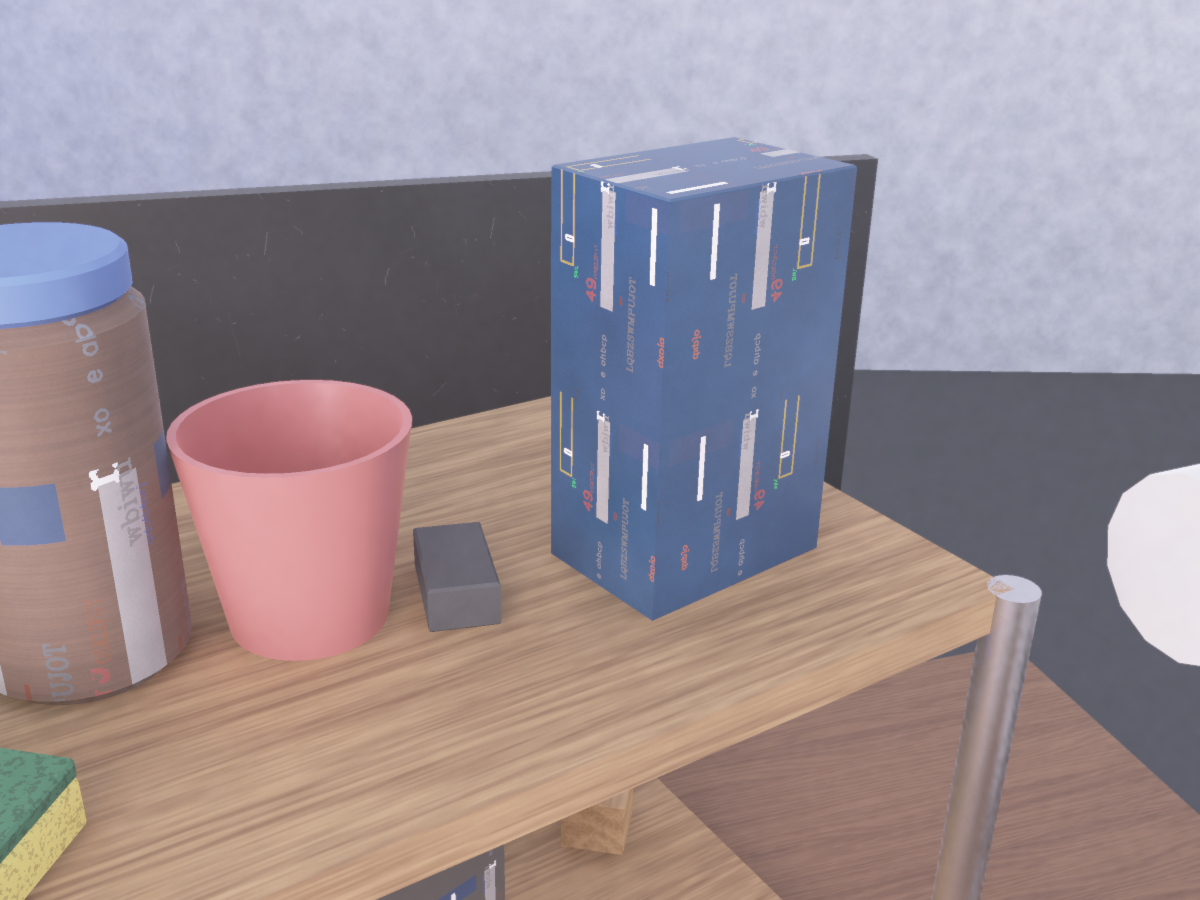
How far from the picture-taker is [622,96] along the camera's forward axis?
323.4 centimetres

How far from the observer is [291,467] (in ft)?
1.541

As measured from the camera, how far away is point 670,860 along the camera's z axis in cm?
70.4

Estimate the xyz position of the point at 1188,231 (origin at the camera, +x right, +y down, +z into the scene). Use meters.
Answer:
(1.630, -0.605, 3.408)

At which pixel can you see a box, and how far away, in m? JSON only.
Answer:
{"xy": [693, 362], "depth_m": 0.426}

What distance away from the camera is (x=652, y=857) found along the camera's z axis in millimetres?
706

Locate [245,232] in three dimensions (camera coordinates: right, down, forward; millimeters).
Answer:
(-265, -162, 919)

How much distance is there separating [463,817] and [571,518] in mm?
149

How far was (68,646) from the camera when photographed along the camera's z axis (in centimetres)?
39.4

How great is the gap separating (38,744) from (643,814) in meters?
0.422

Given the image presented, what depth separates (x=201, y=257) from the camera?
917mm

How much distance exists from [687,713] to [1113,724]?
1.916 meters

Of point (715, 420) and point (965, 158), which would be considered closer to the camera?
point (715, 420)

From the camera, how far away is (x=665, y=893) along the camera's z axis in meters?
0.681

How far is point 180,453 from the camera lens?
0.405m

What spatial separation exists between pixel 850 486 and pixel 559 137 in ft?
3.991

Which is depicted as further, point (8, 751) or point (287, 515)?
point (287, 515)

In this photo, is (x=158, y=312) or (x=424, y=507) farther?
(x=158, y=312)
